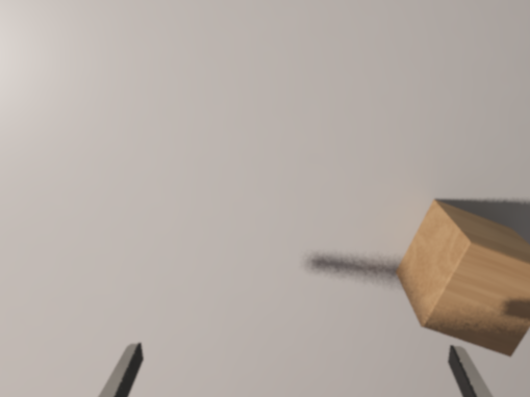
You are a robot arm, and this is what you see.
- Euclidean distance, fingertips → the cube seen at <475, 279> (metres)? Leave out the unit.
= 0.062
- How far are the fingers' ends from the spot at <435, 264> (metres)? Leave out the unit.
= 0.059
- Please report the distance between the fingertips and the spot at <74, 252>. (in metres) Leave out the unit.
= 0.100
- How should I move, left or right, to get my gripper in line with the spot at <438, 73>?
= right
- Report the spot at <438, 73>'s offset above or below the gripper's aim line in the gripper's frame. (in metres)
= 0.067 up
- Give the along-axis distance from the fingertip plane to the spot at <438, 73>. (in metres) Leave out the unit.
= 0.059
